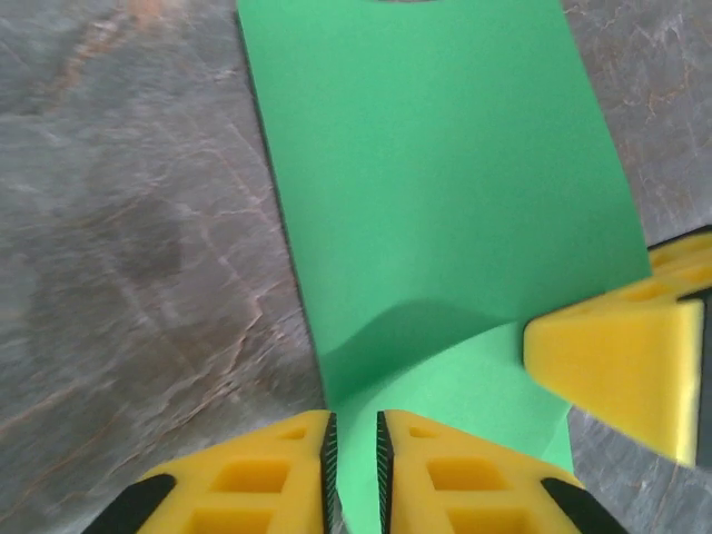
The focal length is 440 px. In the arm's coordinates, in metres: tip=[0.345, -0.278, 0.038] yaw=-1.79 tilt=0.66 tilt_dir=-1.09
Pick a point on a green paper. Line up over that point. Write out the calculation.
Green paper: pixel (453, 188)
Where the gripper would land: (306, 395)
Error right in the picture ≈ 0.046 m
Error up in the picture ≈ 0.056 m
Picture right, in the arm's axes = (cos(yaw), sin(yaw)) = (cos(-1.79), sin(-1.79)) = (-0.217, -0.976)
Picture up, in the arm's axes = (-sin(yaw), cos(yaw)) = (0.976, -0.217)
Move = error right × picture right + error up × picture up = 0.046 × (-0.217, -0.976) + 0.056 × (0.976, -0.217) = (0.045, -0.057) m
Target = tip + move = (0.345, -0.278) + (0.045, -0.057) = (0.390, -0.335) m
Length of the move = √(0.045² + (-0.057)²) = 0.073 m
Already lined up (within 0.02 m)? 0.073 ≥ 0.02, so no
